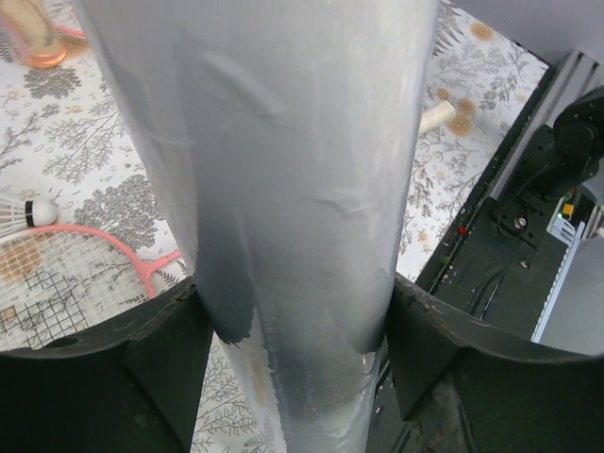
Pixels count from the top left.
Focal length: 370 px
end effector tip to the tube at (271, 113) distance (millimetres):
98
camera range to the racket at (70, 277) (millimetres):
363
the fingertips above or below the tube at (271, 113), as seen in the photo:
below
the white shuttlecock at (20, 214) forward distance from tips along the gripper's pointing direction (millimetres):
156
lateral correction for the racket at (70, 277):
left
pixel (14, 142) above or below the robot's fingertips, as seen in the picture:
above
